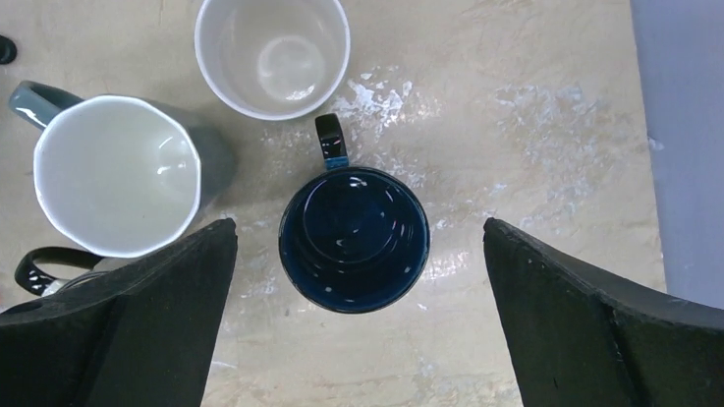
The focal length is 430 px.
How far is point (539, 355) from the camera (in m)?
0.103
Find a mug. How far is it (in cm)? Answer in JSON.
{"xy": [353, 227], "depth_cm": 32.8}
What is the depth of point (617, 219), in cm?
35.3
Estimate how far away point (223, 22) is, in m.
0.235
